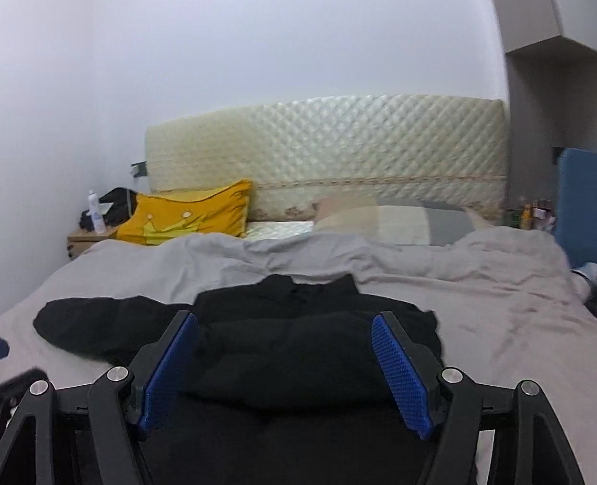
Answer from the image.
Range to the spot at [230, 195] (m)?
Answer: about 1.199 meters
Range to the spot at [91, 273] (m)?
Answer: about 0.857 meters
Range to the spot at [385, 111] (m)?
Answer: about 1.076 meters
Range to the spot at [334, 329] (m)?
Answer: about 0.402 meters
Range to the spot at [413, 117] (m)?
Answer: about 1.055 meters
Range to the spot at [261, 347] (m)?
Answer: about 0.387 meters
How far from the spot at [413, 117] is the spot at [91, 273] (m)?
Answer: about 1.364 meters
